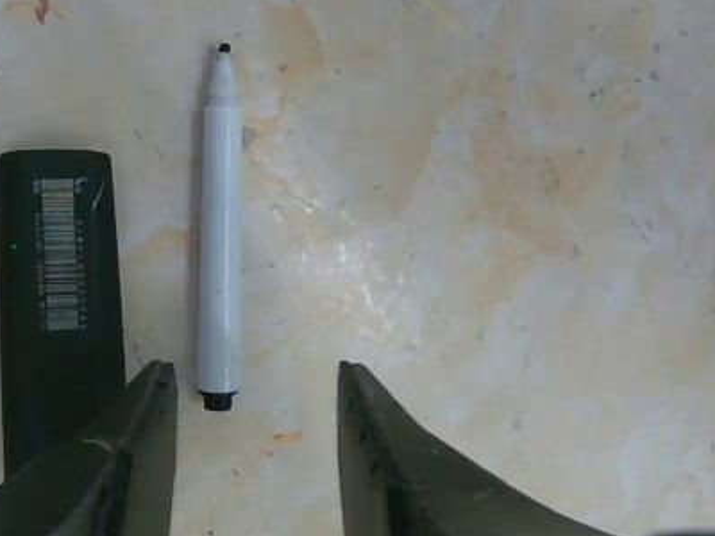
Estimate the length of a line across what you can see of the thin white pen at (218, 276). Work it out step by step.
Actual span ≈ 8.4 cm
Opposite edges: (217, 410), (221, 47)
Span in the image = √((221 − 217)² + (410 − 47)²) = 363 px
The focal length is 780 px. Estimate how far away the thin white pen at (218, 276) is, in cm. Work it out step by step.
Depth = focal length × actual span ÷ span in the image = 780 × 8.4 ÷ 363 = 18.0 cm
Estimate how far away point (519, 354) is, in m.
0.213
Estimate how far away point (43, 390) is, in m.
0.164
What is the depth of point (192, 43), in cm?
18.0
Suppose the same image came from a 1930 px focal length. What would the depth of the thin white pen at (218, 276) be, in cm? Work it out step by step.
Depth = focal length × actual span ÷ span in the image = 1930 × 8.4 ÷ 363 = 44.7 cm
